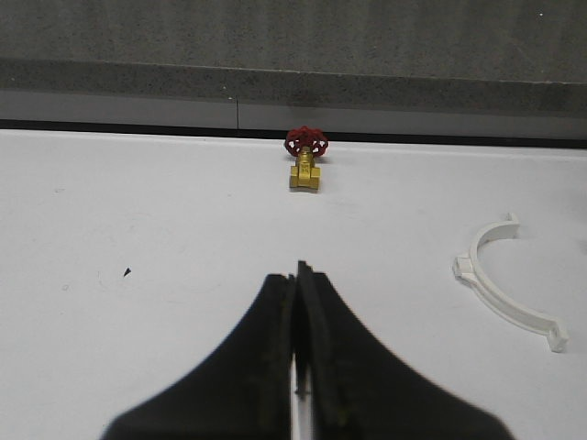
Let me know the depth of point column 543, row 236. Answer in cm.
about 47.3 centimetres
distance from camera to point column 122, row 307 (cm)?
about 38.1 centimetres
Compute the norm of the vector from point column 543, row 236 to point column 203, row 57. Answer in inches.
about 16.9 inches
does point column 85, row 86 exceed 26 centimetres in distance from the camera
yes
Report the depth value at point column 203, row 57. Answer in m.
about 0.540 metres
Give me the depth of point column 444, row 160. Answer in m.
about 0.572 metres
